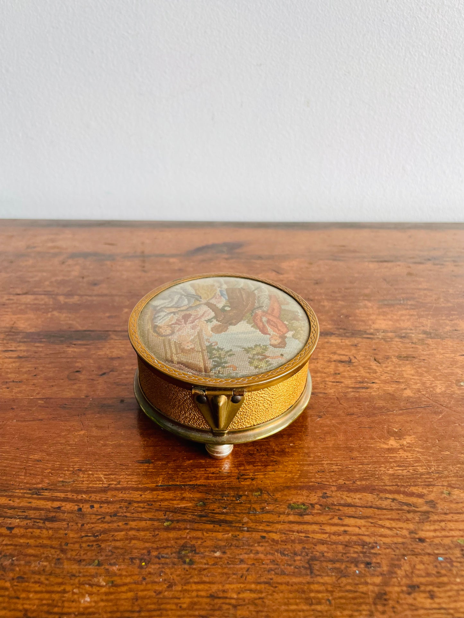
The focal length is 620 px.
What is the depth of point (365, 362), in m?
0.378
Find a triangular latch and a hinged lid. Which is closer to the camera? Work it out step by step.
Triangular latch: at (218, 406), depth ≈ 29.0 cm
Hinged lid: at (223, 331), depth ≈ 32.0 cm
Compare the depths: 29.0 < 32.0
Answer: triangular latch
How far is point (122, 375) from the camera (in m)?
0.365
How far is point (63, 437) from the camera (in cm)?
32.1
